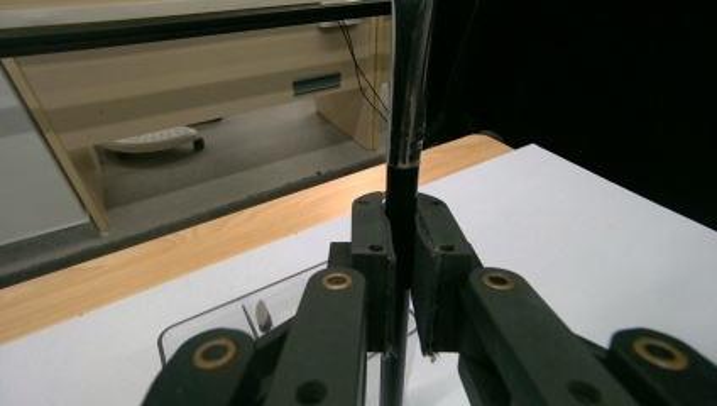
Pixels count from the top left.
Q: I want the one farther from the camera, point column 685, row 339 or point column 278, row 41.
A: Point column 278, row 41
Q: depth check: point column 61, row 38 vs point column 34, row 301, which is farther
A: Point column 61, row 38
Q: What is the depth value of point column 301, row 71?
A: 56.4 inches
